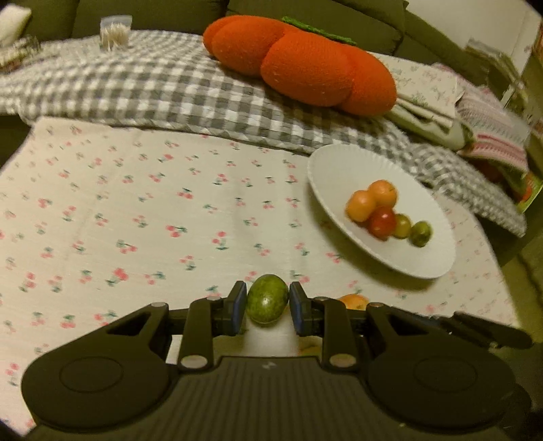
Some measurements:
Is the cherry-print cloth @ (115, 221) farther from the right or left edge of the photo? Right.
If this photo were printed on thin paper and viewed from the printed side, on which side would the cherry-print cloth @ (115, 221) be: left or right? Left.
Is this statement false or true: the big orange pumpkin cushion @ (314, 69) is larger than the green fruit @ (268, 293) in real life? True.
